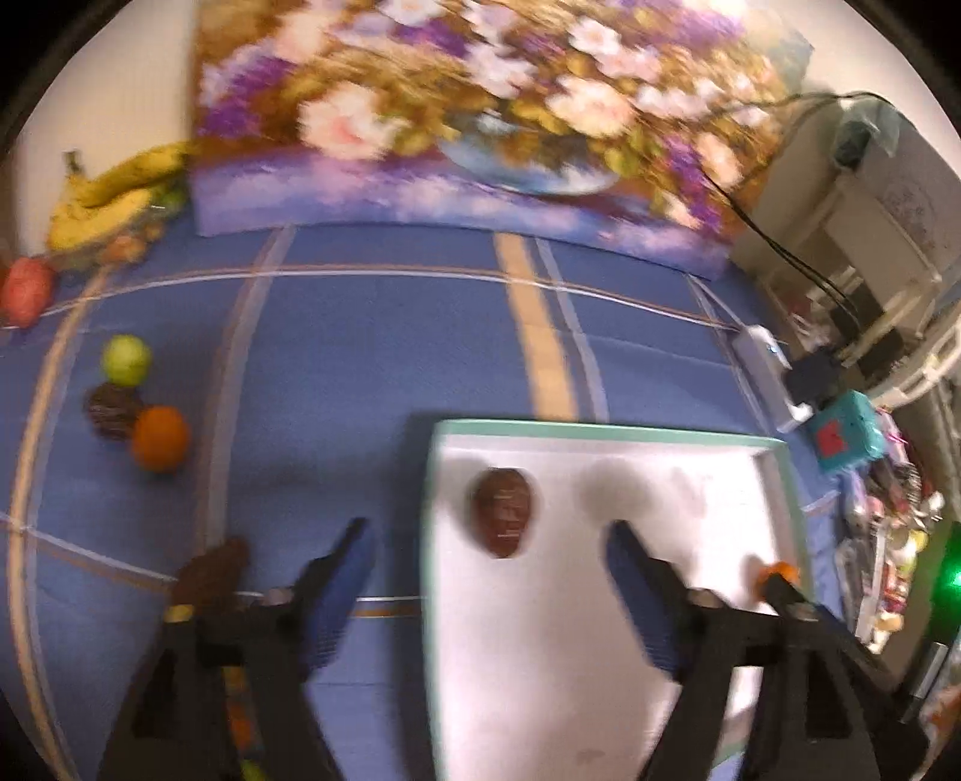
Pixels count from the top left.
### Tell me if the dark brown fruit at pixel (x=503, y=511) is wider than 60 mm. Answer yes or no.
no

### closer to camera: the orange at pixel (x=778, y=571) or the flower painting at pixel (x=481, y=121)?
orange

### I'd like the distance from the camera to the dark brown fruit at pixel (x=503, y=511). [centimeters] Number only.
17.0

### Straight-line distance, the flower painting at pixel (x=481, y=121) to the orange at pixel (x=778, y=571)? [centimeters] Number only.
41.4

